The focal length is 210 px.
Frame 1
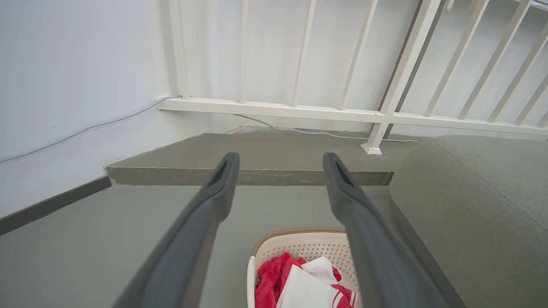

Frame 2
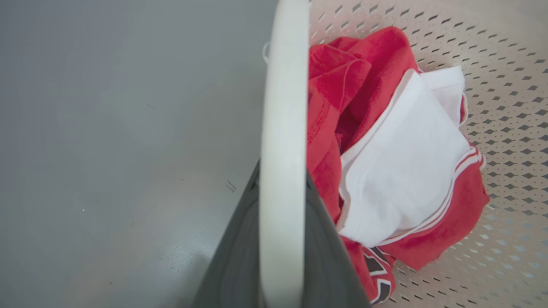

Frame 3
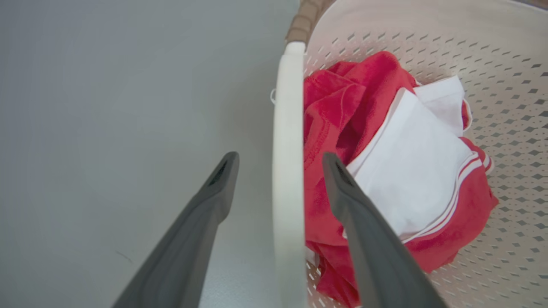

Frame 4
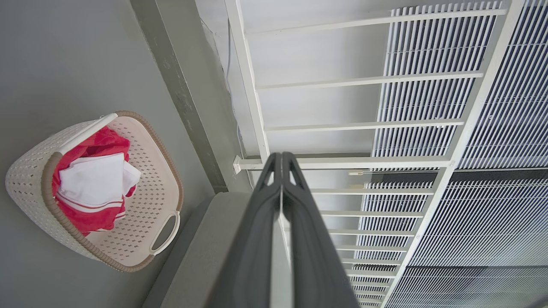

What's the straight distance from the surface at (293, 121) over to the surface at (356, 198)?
23.7 inches
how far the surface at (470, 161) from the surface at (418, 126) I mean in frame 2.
3.3 inches
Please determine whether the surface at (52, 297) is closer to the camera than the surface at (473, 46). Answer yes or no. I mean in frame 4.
yes
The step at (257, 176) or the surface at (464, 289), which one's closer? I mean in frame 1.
the surface at (464, 289)
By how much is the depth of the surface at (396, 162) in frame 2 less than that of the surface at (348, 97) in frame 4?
35.7 inches
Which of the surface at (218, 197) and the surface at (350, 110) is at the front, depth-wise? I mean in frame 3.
the surface at (218, 197)
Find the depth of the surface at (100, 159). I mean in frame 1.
25.0 inches
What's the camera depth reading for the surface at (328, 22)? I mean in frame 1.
34.0 inches
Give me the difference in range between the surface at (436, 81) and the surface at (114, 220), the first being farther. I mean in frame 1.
14.8 inches
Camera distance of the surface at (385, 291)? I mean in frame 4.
61.2 inches
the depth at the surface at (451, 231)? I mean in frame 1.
17.6 inches
